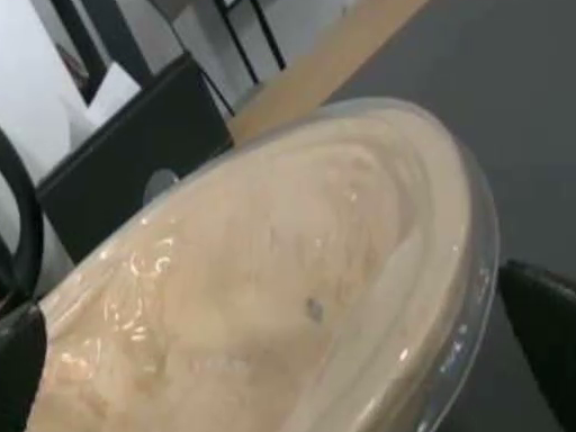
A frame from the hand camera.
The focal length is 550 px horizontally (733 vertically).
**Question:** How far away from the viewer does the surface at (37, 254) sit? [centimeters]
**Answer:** Approximately 60.6 centimeters.

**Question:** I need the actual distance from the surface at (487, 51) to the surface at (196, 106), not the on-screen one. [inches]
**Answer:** Approximately 14.4 inches.

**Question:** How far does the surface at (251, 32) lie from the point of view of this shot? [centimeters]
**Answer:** Approximately 281.8 centimeters.

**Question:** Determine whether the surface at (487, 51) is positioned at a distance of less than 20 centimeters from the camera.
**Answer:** No.

